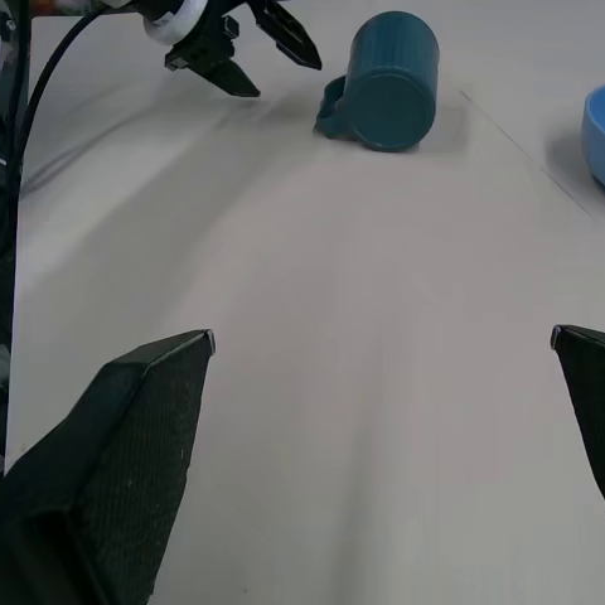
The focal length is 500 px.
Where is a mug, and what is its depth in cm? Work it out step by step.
Pixel: (390, 81)
Opposite edges: (347, 69), (436, 94)
Span in pixels = sqrt((436 - 347)**2 + (94 - 69)**2) = 92 px
True span ~ 7.1 cm
Depth = focal length * true span / span in pixels = 500 * 7.1 / 92 = 38.6 cm
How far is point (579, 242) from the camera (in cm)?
34.6
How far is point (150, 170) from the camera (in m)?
0.371
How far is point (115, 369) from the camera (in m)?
0.074
